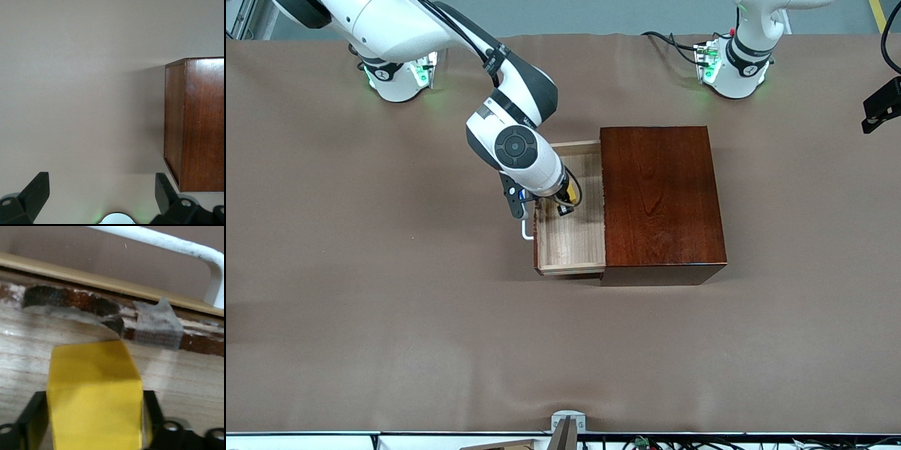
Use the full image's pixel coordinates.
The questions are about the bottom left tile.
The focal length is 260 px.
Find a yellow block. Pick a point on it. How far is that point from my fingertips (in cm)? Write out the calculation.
Where the fingertips would meet: at (95, 402), depth ~ 16.4 cm
Yellow block: at (93, 403), depth ~ 13.0 cm
Ahead = object depth - fingertip depth = 13.0 - 16.4 = -3.4 cm
Right of the fingertips ~ 0.2 cm
Down from the fingertips ~ -1.2 cm
Distance = sqrt(ahead**2 + right**2 + down**2) = sqrt((-3.4)**2 + 0.2**2 + (-1.2)**2) = 3.6 cm
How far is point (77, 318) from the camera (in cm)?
11.2
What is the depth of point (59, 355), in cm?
15.7
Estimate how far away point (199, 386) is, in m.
0.200
